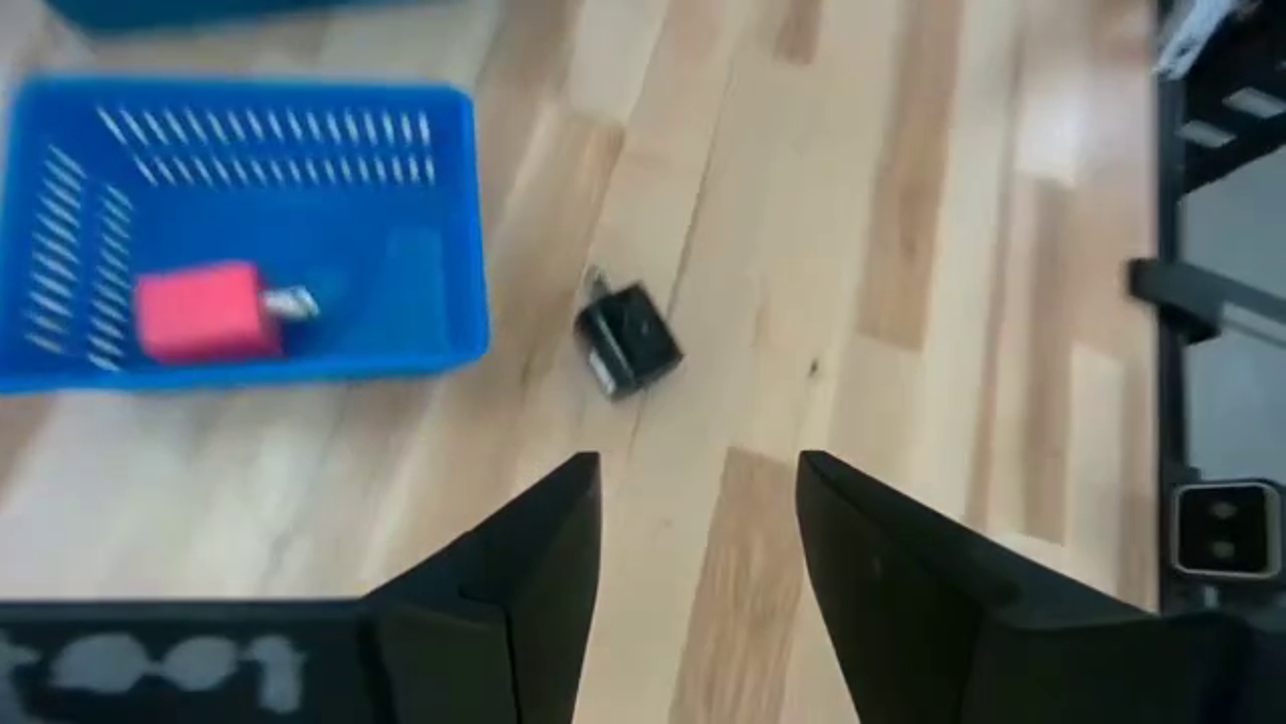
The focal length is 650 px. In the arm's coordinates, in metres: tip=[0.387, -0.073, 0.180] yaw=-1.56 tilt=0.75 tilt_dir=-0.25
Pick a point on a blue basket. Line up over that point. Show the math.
Blue basket: pixel (306, 179)
Where the gripper would land: (573, 566)
Gap right in the picture: about -0.126 m
Gap up in the picture: about 0.158 m
Picture right, in the arm's axes = (cos(yaw), sin(yaw)) = (cos(-1.56), sin(-1.56)) = (0.011, -1.000)
Picture up, in the arm's axes = (-sin(yaw), cos(yaw)) = (1.000, 0.011)
Move = gap right * picture right + gap up * picture up = -0.126 * (0.011, -1.000) + 0.158 * (1.000, 0.011) = (0.157, 0.128) m
Goal = tip + move = (0.387, -0.073) + (0.157, 0.128) = (0.544, 0.055) m
Length of the move = sqrt(0.157^2 + 0.128^2) = 0.203 m
Lined up before moving (within 0.02 m)? 0.203 >= 0.02, so no
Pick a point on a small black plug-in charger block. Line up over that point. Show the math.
Small black plug-in charger block: pixel (623, 332)
Where the gripper would land: (573, 566)
Gap right in the picture: about 0.012 m
Gap up in the picture: about 0.090 m
Picture right, in the arm's axes = (cos(yaw), sin(yaw)) = (cos(-1.56), sin(-1.56)) = (0.011, -1.000)
Picture up, in the arm's axes = (-sin(yaw), cos(yaw)) = (1.000, 0.011)
Move = gap right * picture right + gap up * picture up = 0.012 * (0.011, -1.000) + 0.090 * (1.000, 0.011) = (0.090, -0.011) m
Goal = tip + move = (0.387, -0.073) + (0.090, -0.011) = (0.477, -0.084) m
Length of the move = sqrt(0.090^2 + (-0.011)^2) = 0.091 m
Lined up before moving (within 0.02 m)? 0.091 >= 0.02, so no
